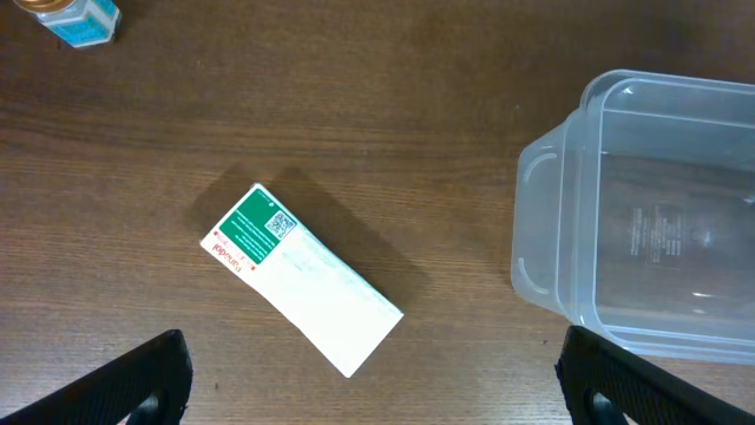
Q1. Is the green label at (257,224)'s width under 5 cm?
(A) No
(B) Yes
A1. (B) Yes

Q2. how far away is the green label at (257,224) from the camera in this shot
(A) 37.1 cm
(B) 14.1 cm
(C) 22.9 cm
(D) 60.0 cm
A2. (C) 22.9 cm

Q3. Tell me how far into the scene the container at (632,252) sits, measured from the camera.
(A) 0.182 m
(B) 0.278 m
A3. (B) 0.278 m

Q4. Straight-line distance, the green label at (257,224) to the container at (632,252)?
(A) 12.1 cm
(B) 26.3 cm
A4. (B) 26.3 cm

